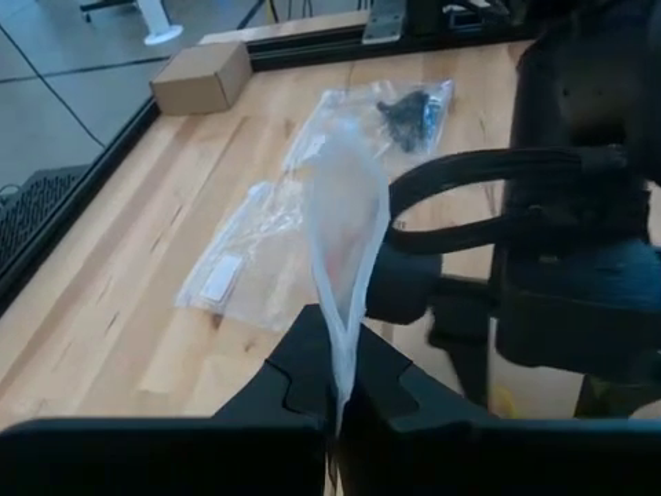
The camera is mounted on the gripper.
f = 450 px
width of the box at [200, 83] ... 13.8 cm
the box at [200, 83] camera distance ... 57.6 cm
